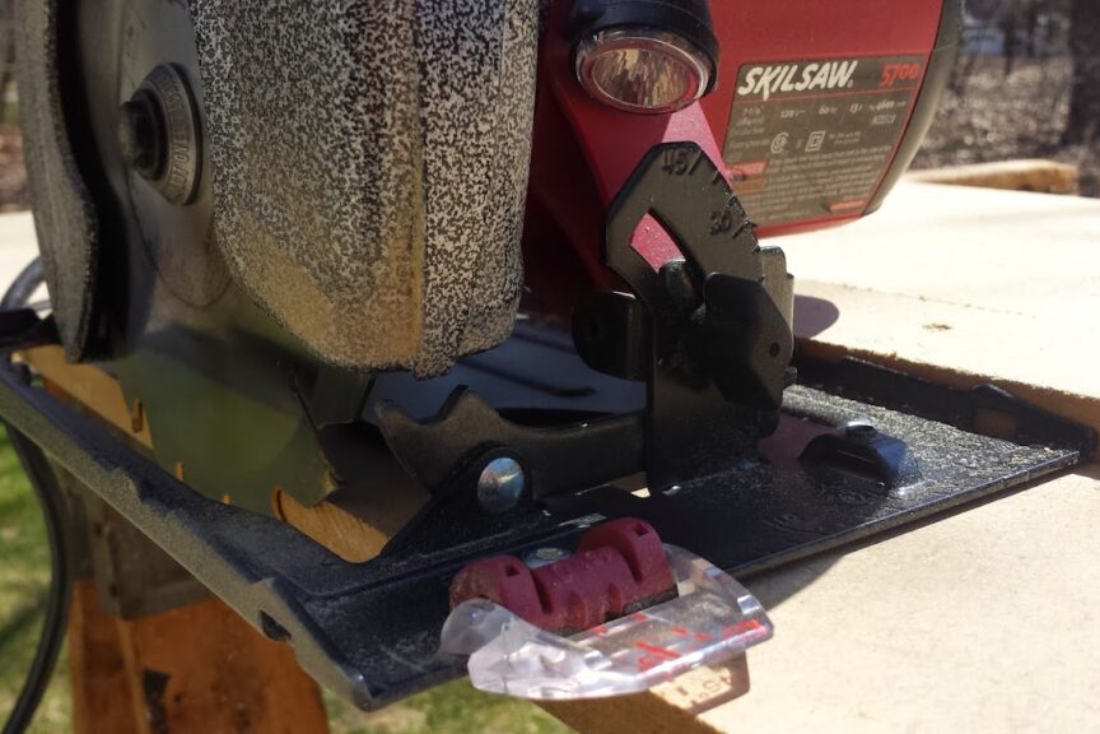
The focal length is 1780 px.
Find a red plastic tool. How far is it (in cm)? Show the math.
Pixel: (576, 579)
Edges: (451, 599), (667, 566)
Size in pixels = sqrt((667 - 451)**2 + (599 - 566)**2) = 219 px
Actual size ~ 5.1 cm
Depth = focal length * actual size / size in pixels = 1780 * 5.1 / 219 = 41.5 cm
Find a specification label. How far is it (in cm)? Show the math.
Pixel: (816, 135)
Edges: (732, 187), (923, 64)
Size in pixels = sqrt((923 - 732)**2 + (187 - 64)**2) = 227 px
Actual size ~ 7.7 cm
Depth = focal length * actual size / size in pixels = 1780 * 7.7 / 227 = 60.4 cm
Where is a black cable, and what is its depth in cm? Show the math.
Pixel: (57, 540)
Edges: (29, 721), (33, 263)
Size in pixels = sqrt((33 - 29)**2 + (721 - 263)**2) = 458 px
Actual size ~ 18.7 cm
Depth = focal length * actual size / size in pixels = 1780 * 18.7 / 458 = 72.7 cm
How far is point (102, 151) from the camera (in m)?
0.564
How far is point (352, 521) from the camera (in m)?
0.480
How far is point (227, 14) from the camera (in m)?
0.434
